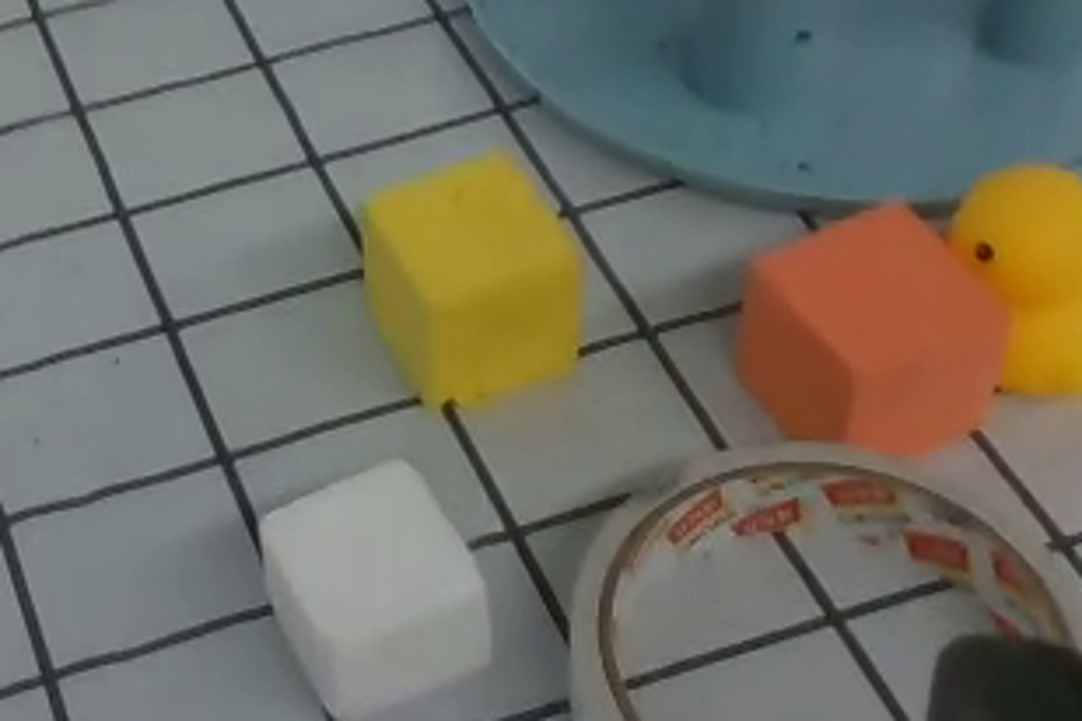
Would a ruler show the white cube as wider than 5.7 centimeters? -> nope
